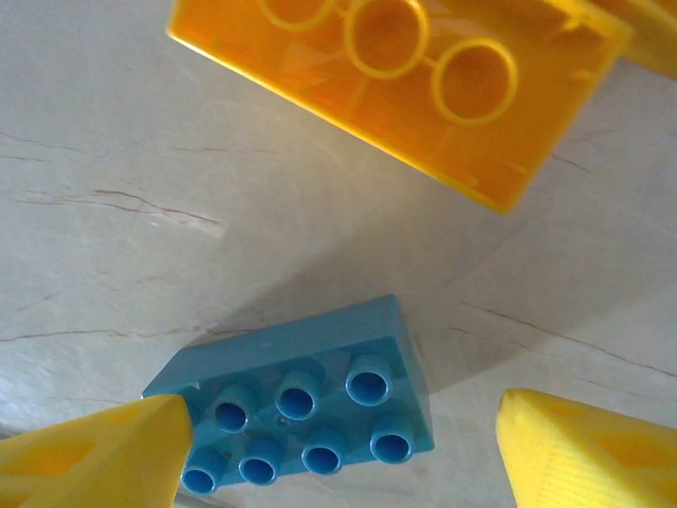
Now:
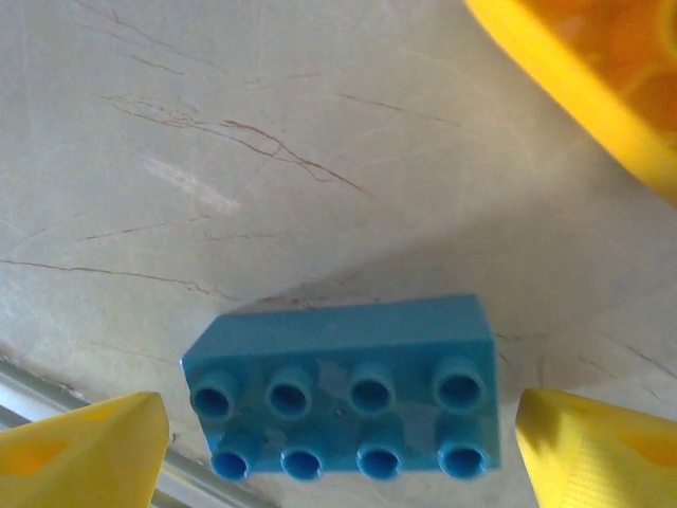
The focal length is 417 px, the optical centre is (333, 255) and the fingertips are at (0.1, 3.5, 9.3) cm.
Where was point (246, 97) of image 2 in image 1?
[104, 168]
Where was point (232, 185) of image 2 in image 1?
[115, 242]
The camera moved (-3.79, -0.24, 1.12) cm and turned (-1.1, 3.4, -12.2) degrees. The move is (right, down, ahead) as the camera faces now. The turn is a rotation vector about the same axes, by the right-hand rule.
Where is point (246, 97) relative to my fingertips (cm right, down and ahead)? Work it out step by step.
In image 1: (104, 168)
Lens distortion: small
Without the rotation = (104, 168) rotated by (1.1, -3.4, 12.2) degrees = (95, 105)
Parallax in x = 95 - 246 = -151 px
Pixels from centre = 95 - 333 = -238 px
Depth = (focal length * move right - pixels from centre * move ahead) / parallax = (417 * (-3.79) - (-238) * 1.12) / (-151) = (-1580.43 - (-266.56)) / (-151) = -1313.87 / (-151) = 8.7 cm
Right of the camera = (x - centre x) * depth / focal length = (246 - 333) * 8.7 / 417 = -1.8 cm
Down from the camera = (y - centre y) * depth / focal length = (97 - 255) * 8.7 / 417 = -3.3 cm
Offset = (right, down, depth) - fingertips = (-1.8, -3.3, 8.7) - (0.1, 3.5, 9.3) = (-1.9, -6.8, -0.6) cm
If I closed now, would that point be between the fingertips? no
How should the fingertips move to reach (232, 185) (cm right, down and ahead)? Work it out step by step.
In image 1: (115, 242)
Lens distortion: small
Without the rotation = (115, 242) rotated by (1.1, -3.4, 12.2) degrees = (91, 183)
Parallax in x = 91 - 232 = -141 px
Pixels from centre = 91 - 333 = -242 px
Depth = (focal length * move right - pixels from centre * move ahead) / parallax = (417 * (-3.79) - (-242) * 1.12) / (-141) = (-1580.43 - (-271.04)) / (-141) = -1309.39 / (-141) = 9.3 cm
Right of the camera = (x - centre x) * depth / focal length = (232 - 333) * 9.3 / 417 = -2.3 cm
Down from the camera = (y - centre y) * depth / focal length = (185 - 255) * 9.3 / 417 = -1.6 cm
Offset = (right, down, depth) - fingertips = (-2.3, -1.6, 9.3) - (0.1, 3.5, 9.3) = (-2.4, -5.1, 0.0) cm
If I closed now, would that point be between the fingertips? no
